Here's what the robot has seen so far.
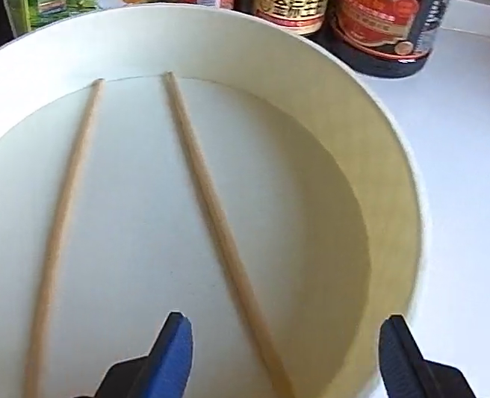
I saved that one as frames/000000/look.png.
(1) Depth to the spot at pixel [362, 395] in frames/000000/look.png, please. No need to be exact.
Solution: roughly 16 cm
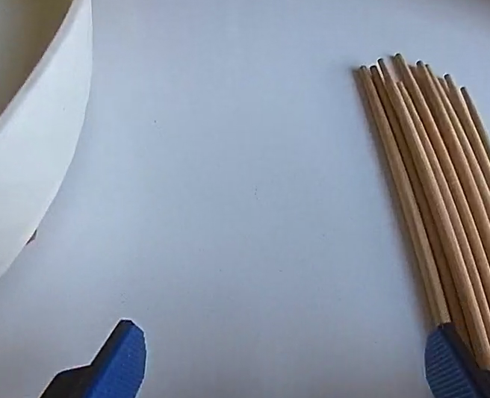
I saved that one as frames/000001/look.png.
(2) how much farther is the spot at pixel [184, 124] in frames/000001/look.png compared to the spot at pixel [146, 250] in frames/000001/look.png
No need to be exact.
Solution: roughly 3 cm
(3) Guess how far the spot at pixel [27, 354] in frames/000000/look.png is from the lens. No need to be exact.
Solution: roughly 21 cm
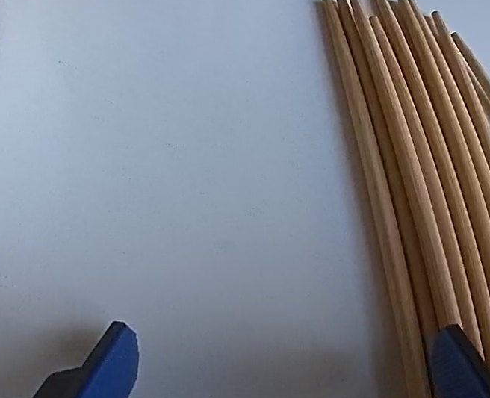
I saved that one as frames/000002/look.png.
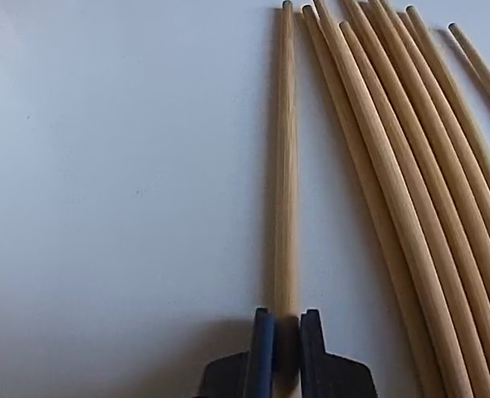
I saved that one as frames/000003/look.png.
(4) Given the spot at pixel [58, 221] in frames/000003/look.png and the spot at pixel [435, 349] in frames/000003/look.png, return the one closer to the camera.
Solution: the spot at pixel [435, 349] in frames/000003/look.png
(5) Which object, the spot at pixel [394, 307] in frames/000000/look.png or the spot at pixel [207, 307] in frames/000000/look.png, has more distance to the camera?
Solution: the spot at pixel [207, 307] in frames/000000/look.png
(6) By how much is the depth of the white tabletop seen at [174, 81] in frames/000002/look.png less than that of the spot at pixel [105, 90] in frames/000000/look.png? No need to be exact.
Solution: 15 cm
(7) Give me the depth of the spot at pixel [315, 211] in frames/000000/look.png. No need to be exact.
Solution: roughly 27 cm
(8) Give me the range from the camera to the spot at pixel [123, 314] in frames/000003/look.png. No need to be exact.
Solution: roughly 13 cm
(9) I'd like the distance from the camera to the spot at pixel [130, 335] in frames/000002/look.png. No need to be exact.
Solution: roughly 11 cm
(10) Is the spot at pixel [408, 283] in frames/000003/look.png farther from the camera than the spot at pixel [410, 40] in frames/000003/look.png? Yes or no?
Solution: no
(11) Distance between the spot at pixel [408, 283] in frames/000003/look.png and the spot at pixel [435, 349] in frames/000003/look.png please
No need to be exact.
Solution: roughly 2 cm
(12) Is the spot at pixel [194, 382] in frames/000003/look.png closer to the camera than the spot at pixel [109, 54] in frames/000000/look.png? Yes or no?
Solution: yes
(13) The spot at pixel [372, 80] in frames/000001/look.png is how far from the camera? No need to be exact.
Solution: roughly 24 cm
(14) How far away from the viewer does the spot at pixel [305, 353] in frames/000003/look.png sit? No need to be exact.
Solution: roughly 10 cm
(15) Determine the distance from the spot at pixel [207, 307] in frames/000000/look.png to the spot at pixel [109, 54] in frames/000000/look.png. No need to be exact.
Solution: roughly 19 cm
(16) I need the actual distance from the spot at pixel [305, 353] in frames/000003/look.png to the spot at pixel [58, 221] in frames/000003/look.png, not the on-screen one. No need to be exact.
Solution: roughly 9 cm
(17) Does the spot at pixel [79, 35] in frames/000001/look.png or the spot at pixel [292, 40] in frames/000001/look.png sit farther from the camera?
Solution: the spot at pixel [292, 40] in frames/000001/look.png
